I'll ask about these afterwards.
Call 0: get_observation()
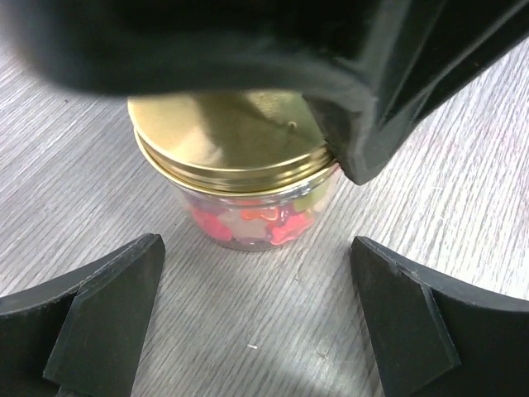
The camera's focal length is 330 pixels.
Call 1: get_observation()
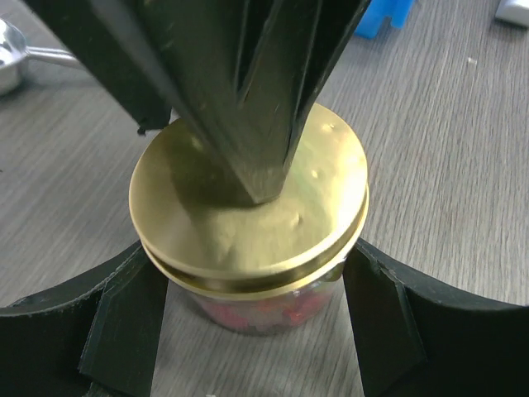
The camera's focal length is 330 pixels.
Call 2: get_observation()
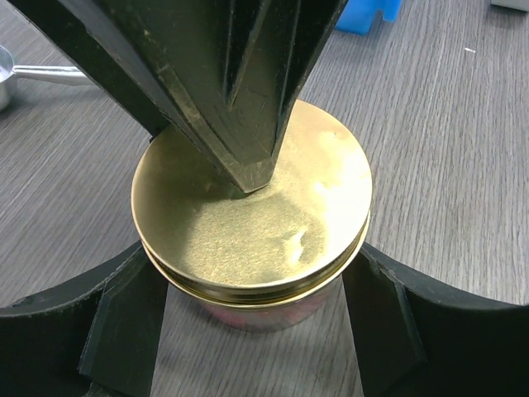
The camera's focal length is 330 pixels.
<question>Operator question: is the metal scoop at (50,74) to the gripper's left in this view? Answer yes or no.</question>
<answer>Yes.</answer>
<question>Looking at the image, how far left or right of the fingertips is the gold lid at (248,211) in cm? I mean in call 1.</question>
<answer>It's 0.2 cm left.</answer>
